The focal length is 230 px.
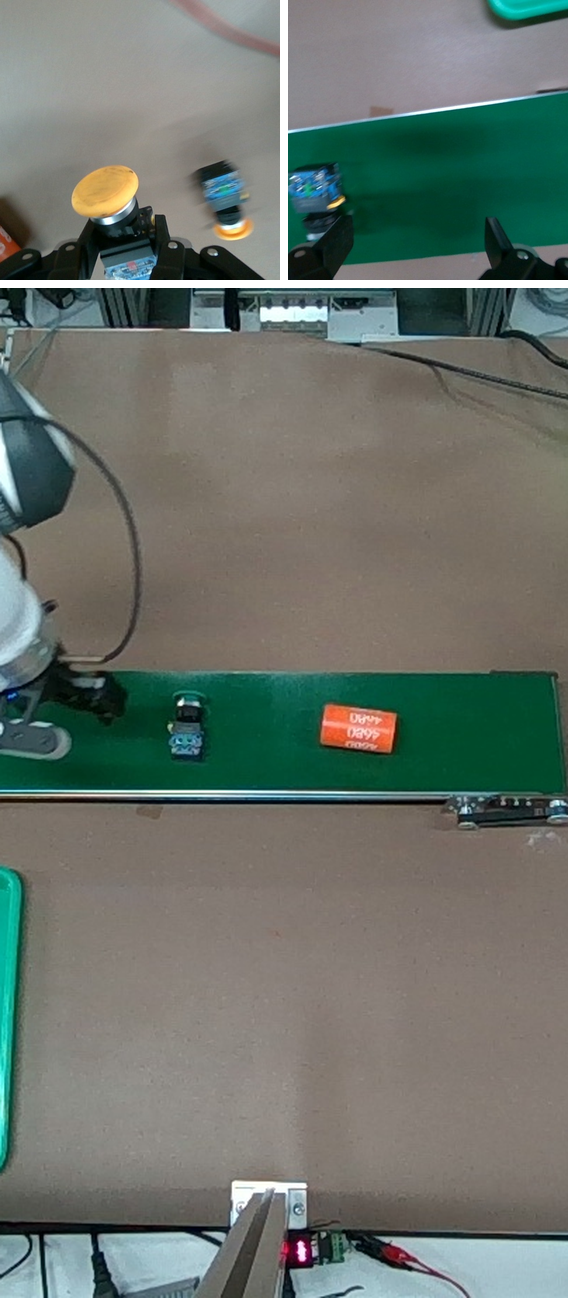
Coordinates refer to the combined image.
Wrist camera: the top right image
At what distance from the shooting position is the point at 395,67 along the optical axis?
26.9 centimetres

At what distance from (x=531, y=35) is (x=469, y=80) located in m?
0.084

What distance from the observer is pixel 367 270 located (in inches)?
12.93

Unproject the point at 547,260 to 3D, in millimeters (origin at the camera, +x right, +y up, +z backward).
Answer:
(164, -167, -301)

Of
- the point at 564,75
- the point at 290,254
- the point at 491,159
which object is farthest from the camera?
the point at 564,75

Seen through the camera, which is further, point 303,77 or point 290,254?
point 303,77

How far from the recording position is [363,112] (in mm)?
283

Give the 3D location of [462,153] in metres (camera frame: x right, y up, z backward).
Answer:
(0.032, -0.013, -0.209)

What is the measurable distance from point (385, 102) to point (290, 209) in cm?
15.3

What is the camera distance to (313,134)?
0.711ft

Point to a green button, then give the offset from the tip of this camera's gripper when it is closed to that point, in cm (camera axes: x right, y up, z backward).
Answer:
[307,190], offset (-10.0, 1.7, -3.6)

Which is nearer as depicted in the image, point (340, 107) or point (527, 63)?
point (527, 63)

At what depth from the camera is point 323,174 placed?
0.653ft

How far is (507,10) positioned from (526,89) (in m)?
0.089

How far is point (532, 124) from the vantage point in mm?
198

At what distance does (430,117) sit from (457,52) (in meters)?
0.102

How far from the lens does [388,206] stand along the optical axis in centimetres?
22.4

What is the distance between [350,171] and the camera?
0.221 meters
